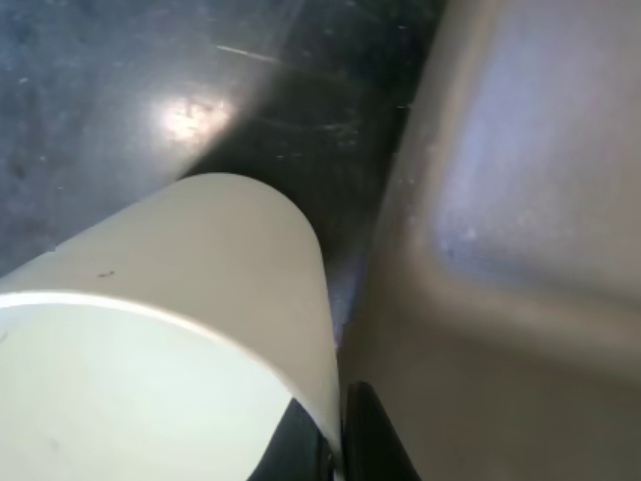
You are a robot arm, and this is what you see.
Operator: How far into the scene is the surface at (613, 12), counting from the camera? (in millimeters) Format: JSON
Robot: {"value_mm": 117}
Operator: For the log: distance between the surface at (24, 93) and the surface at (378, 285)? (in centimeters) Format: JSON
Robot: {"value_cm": 12.5}
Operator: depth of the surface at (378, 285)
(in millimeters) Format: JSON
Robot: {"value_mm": 166}
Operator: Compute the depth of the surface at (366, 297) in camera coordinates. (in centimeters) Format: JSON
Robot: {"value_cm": 16.8}
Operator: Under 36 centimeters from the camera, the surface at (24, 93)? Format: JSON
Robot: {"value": true}
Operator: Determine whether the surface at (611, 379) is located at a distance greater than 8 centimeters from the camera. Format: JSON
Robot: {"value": true}
